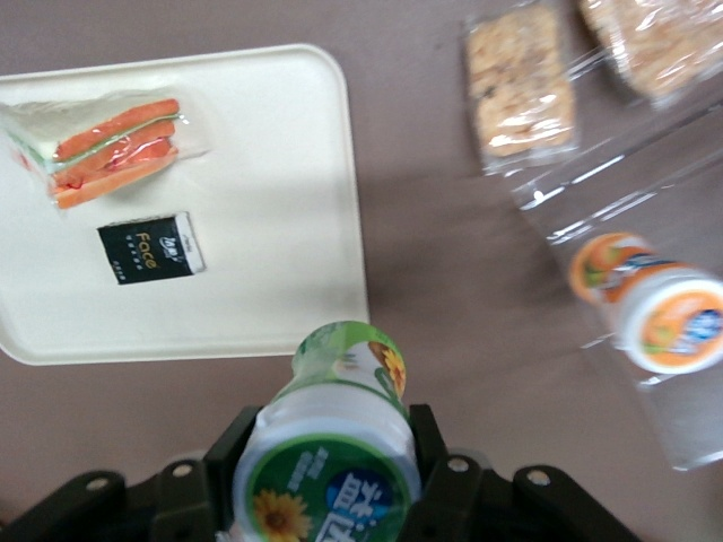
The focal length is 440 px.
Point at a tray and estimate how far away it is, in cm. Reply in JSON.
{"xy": [282, 237], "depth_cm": 38.7}
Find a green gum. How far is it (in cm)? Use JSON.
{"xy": [339, 435], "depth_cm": 11.6}
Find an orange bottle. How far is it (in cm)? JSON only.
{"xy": [650, 305], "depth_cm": 20.9}
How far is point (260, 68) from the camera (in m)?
0.337
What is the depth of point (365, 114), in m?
0.347
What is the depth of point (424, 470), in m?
0.114
